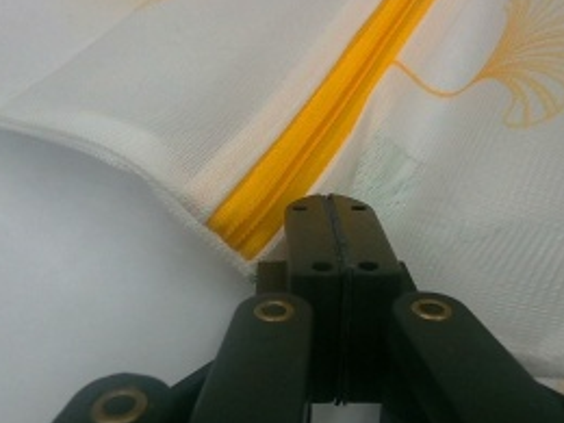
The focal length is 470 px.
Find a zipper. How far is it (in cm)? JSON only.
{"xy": [246, 222], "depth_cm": 10.0}
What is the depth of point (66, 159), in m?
0.132
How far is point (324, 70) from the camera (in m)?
0.120
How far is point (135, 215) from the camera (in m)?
0.122
